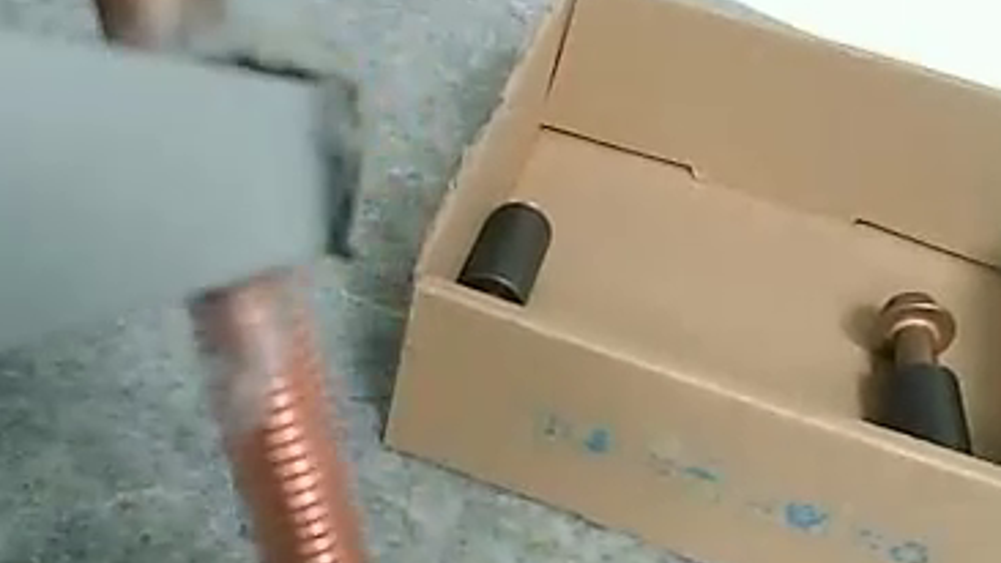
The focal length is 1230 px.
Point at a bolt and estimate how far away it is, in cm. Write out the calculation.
Pixel: (917, 329)
Endpoints: (884, 305), (943, 354)
Span in the image = sqrt((943 - 884)^2 + (354 - 305)^2) = 77 px
Actual span: about 2.0 cm
Depth = focal length * actual span / span in the image = 1230 * 2.0 / 77 = 31.9 cm
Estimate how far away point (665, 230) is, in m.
0.360
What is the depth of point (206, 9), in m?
0.099
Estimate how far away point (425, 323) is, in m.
0.262
